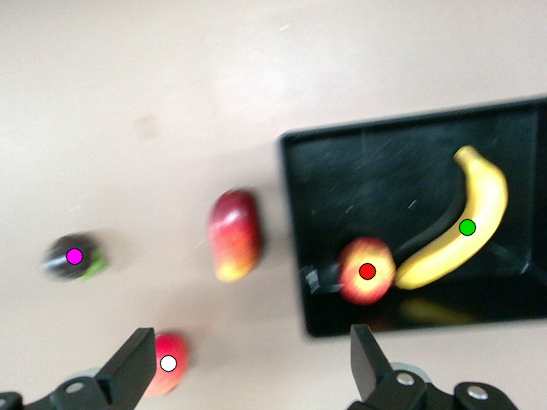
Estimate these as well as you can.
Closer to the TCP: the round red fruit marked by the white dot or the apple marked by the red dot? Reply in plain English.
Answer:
The jaws are nearer to one of the round red fruit marked by the white dot and the apple marked by the red dot, namely the apple.
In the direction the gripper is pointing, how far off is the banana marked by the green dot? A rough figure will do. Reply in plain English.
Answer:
To be level with the banana marked by the green dot, the gripper must still advance 24 cm.
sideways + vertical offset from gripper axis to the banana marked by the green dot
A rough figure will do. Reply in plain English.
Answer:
The gripper is lined up with the banana marked by the green dot once it moves 24 cm to the right and 2 cm up.
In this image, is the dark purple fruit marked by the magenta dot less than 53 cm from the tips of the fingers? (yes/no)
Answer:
Yes
